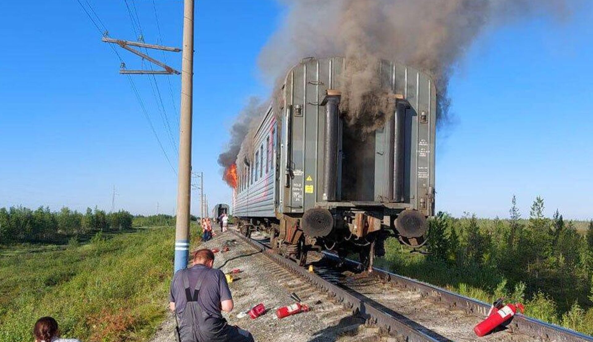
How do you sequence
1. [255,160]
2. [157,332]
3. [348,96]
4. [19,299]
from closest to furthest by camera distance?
[157,332] < [348,96] < [255,160] < [19,299]

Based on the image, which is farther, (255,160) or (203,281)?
(255,160)

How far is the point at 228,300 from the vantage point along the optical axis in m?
4.25

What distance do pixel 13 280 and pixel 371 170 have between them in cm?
3305

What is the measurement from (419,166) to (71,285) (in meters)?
21.3

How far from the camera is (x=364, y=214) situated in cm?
919

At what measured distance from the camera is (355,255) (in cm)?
1691

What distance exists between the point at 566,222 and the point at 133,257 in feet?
213

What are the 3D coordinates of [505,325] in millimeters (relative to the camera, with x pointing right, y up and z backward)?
(2516, -1862, -6172)

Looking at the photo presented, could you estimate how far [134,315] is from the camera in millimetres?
8555

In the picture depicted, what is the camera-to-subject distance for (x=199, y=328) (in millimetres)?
4242

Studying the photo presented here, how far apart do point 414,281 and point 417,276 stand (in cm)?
410

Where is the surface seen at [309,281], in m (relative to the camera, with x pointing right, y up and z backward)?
(0.25, -2.09, -9.70)

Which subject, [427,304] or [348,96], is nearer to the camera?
[427,304]

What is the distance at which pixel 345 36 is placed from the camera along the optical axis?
9398mm

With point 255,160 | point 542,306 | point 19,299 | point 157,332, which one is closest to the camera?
point 157,332

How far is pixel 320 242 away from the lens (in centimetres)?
1008

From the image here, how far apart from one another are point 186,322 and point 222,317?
11.7 inches

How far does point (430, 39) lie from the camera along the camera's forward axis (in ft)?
31.6

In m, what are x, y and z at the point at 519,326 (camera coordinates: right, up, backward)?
(2.64, -1.85, -6.07)

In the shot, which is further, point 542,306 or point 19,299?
point 19,299

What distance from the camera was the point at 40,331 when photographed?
3.84 meters

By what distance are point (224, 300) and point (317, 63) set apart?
6.02 m
